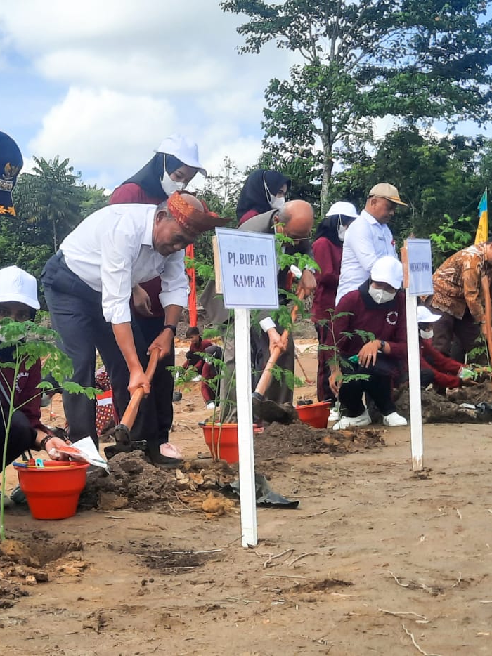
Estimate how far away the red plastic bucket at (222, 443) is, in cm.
598.8
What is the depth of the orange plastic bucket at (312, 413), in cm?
736.7
